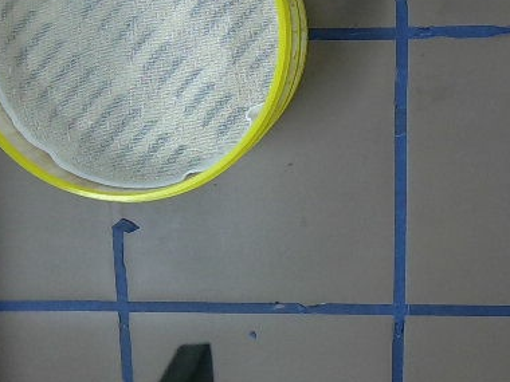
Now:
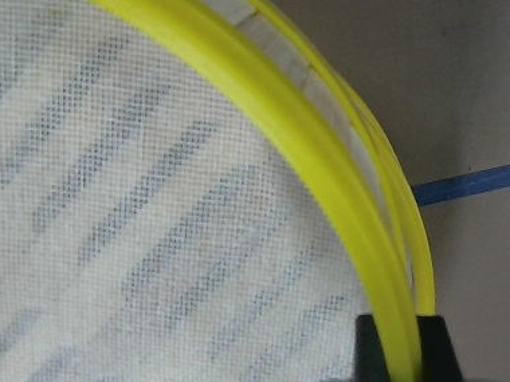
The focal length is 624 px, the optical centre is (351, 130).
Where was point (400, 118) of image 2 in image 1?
out of view
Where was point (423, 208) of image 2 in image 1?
[328, 42]
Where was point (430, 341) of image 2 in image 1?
on the gripper
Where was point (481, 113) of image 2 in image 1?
out of view
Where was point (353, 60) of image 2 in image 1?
out of view
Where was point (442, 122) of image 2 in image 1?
out of view
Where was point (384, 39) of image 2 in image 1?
out of view
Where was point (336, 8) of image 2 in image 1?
out of view
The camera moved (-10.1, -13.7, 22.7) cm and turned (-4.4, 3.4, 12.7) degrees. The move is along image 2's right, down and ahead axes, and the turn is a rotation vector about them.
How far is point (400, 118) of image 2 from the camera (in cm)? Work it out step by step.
Match in image 1: out of view, so can't triangulate
Estimated depth ≈ 26.7 cm
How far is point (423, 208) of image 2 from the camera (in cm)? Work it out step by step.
Match in image 1: (328, 42)
Lens distortion: small
With the camera's turn undone = (328, 42) rotated by (4.4, -3.4, -12.7) degrees = (266, 4)
Shift in y = 4 - 208 = -204 px
Pixels from centre = 4 - 130 = -126 px
Depth = (focal length × move down - pixels from centre × move ahead) / shift = (624 × (-13.7) - (-126) × 22.7) / (-204) = (-8548.8 - (-2860.2)) / (-204) = -5688.6 / (-204) = 27.9 cm
